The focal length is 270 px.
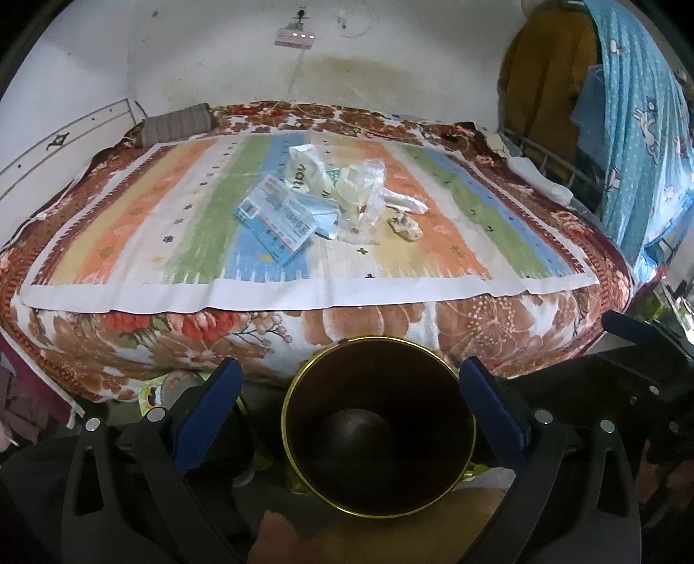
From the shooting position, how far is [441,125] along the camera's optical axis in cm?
116.0

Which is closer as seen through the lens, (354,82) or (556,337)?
(556,337)

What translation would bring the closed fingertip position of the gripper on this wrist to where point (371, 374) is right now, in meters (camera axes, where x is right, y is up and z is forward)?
(0.034, -0.110, 0.294)

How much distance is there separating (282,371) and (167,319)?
185mm

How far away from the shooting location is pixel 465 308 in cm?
38.2

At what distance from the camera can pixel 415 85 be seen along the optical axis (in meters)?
1.056

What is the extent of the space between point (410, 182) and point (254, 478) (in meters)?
0.950

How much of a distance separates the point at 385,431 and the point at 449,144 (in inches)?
47.90

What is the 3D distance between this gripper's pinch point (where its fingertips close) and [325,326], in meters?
0.213

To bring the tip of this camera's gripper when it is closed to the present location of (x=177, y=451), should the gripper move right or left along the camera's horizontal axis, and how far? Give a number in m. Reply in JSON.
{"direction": "left", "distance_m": 0.051}

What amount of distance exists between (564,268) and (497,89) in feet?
4.129

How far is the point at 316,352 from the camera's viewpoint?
35.4 centimetres

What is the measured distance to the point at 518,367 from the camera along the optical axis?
0.500 m

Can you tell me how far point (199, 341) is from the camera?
0.310m

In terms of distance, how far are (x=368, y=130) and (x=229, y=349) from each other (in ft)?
3.548

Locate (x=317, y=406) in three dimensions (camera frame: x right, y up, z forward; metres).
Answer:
(-0.059, -0.209, 0.430)

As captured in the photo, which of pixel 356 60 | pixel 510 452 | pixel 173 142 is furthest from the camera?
pixel 356 60

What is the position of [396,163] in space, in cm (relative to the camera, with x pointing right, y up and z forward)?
(14.5, 39.4, 77.9)

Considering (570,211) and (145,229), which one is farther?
(570,211)

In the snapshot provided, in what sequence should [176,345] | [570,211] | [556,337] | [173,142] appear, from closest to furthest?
[176,345], [556,337], [570,211], [173,142]

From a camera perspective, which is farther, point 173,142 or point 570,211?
point 173,142

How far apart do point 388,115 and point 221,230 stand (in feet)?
3.761

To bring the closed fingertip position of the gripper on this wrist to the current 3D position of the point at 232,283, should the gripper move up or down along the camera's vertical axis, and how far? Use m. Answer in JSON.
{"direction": "up", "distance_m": 0.039}

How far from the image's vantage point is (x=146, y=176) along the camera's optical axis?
568 millimetres

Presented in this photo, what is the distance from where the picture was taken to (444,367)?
0.342 metres

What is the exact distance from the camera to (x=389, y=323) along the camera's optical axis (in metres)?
0.358

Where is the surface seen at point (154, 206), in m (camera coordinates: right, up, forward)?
(-0.431, 0.175, 0.446)
